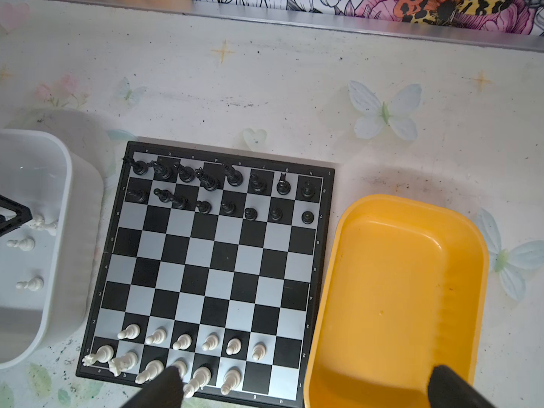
remaining end effector advance to the yellow tray at pixel [402, 288] (cm) = 20.0
fingertip plane to the board at pixel [209, 269] (cm) = 20.7
the board at pixel [209, 269] left/right of gripper = left
